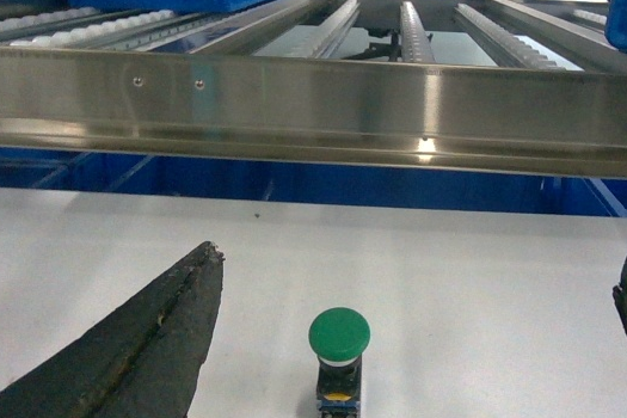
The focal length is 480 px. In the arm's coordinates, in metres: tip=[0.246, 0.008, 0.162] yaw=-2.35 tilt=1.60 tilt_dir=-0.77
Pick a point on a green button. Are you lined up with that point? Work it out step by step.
Green button: pixel (339, 358)
Spot straight below the gripper: below the image
Offset right in the image ≈ -0.028 m
Offset up in the image ≈ 0.109 m
Image right, in the arm's axes = (cos(yaw), sin(yaw)) = (cos(-2.35), sin(-2.35)) = (-0.703, -0.711)
Image up, in the arm's axes = (-sin(yaw), cos(yaw)) = (0.711, -0.703)
Move = offset right × image right + offset up × image up = -0.028 × (-0.703, -0.711) + 0.109 × (0.711, -0.703) = (0.097, -0.057) m
New position = tip + move = (0.246, 0.008) + (0.097, -0.057) = (0.343, -0.049) m
Length of the move = √(0.097² + (-0.057)²) = 0.113 m
Lined up (within 0.02 m)? 0.113 ≥ 0.02, so no
